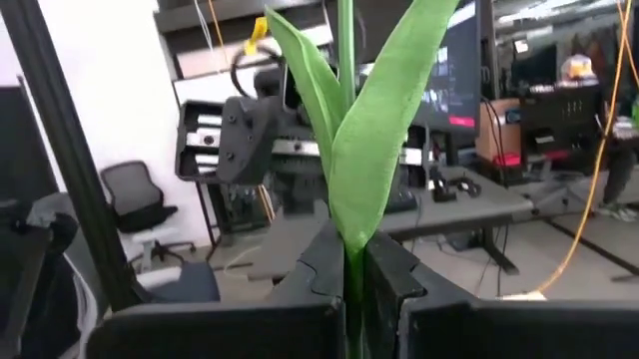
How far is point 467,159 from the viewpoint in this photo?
2.381 m

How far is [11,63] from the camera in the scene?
88.42 inches

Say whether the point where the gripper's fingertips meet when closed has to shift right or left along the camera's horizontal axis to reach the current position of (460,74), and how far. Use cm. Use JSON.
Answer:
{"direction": "right", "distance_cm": 33.9}

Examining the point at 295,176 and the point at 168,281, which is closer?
the point at 295,176

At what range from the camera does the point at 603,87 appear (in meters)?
1.862

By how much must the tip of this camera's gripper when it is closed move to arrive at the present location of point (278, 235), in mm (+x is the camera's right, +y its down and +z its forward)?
(-177, 180, 1024)

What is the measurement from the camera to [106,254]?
0.500 m

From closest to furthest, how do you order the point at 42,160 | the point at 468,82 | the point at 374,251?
the point at 374,251 → the point at 468,82 → the point at 42,160

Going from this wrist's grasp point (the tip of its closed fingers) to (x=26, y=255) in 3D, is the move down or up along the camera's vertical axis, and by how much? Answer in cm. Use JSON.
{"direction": "down", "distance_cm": 12.3}

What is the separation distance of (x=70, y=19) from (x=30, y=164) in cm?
191.9

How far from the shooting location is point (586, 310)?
0.117 ft

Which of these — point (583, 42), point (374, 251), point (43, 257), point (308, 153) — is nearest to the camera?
point (374, 251)

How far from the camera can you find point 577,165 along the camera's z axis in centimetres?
212.8

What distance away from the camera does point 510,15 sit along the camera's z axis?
310.6cm

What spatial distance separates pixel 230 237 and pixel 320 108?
12.373ft

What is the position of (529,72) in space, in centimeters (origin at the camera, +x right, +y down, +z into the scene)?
(204.8, -107.3, 322.2)

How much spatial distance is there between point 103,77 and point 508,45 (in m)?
4.045

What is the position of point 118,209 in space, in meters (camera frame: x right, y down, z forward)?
(-2.089, 0.311, 3.232)

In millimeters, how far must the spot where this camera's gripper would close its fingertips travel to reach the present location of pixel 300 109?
131

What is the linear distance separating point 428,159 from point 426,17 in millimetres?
155

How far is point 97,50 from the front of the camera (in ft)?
10.362

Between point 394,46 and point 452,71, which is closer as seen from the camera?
point 394,46

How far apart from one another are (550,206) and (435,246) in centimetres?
123.7

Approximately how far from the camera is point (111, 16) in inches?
122.27

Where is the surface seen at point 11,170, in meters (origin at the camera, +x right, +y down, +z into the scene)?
(-1.848, -0.053, 1.884)

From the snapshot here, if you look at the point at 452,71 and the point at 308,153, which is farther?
the point at 452,71

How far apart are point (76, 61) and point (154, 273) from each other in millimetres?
2935
